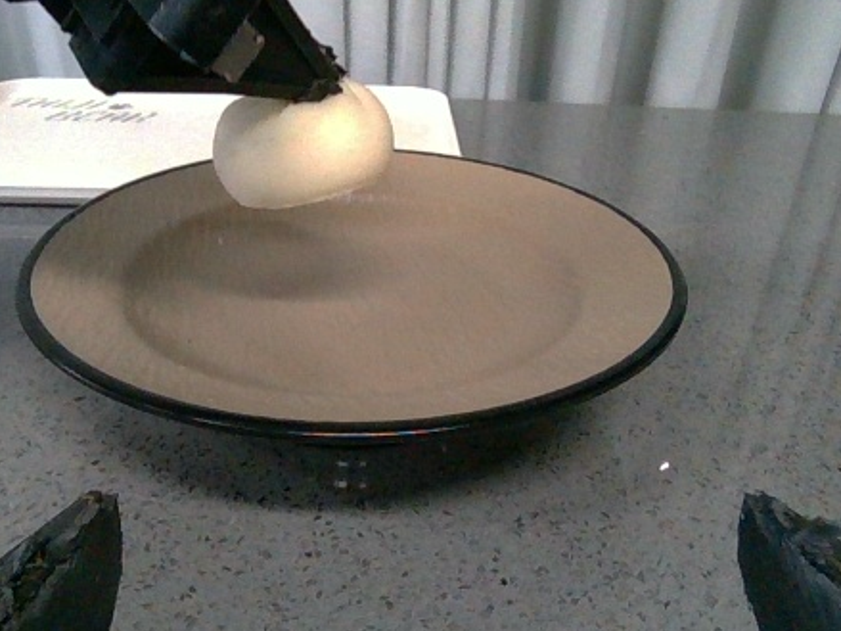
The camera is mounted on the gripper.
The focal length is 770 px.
the round plate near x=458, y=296 L-R distance from jaws: 3.3 cm right
sideways offset of the cream-white bun from fingertips: 3.2 cm left
TCP to the cream-white bun along tool axis: 18.5 cm
the round plate along-axis offset from the jaw tips: 19.1 cm
